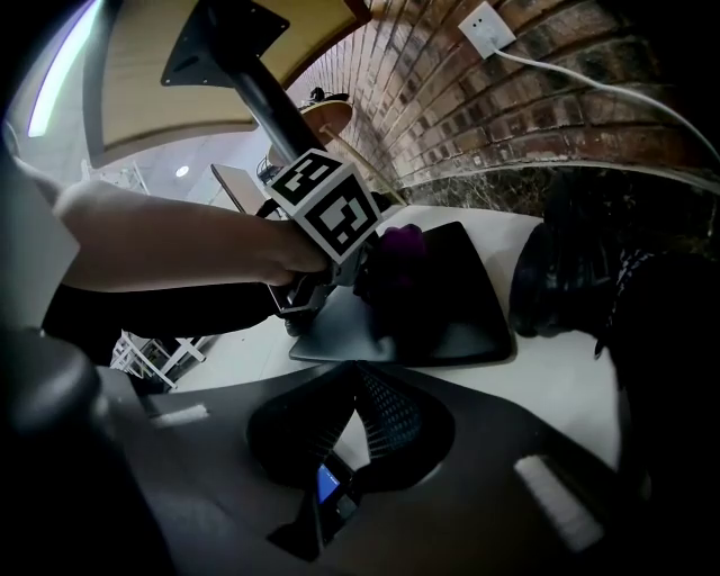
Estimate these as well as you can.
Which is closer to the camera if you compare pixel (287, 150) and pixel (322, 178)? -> Pixel (322, 178)
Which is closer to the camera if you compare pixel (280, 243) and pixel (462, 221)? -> Pixel (280, 243)
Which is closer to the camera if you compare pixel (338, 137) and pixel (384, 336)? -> Pixel (384, 336)
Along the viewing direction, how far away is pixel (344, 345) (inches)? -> 11 in
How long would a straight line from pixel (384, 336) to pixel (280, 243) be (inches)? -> 8 in
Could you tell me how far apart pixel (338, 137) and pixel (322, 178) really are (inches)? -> 45 in
